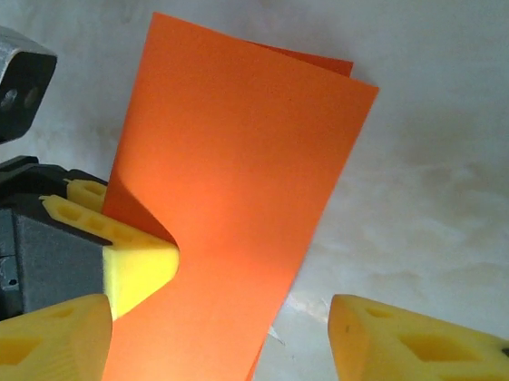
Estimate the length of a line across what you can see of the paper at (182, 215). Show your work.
Actual size ~ 9.0 cm
Edges: (106, 196), (307, 248)
Size in the image = sqrt((307 - 106)**2 + (248 - 196)**2) = 208 px
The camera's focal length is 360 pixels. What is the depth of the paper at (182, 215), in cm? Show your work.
Distance = focal length * actual size / size in the image = 360 * 9.0 / 208 = 15.6 cm
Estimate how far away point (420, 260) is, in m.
0.129
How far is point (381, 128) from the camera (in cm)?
13.5
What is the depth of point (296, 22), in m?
0.153
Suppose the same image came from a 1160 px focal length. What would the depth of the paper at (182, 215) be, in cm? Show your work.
Distance = focal length * actual size / size in the image = 1160 * 9.0 / 208 = 50.2 cm
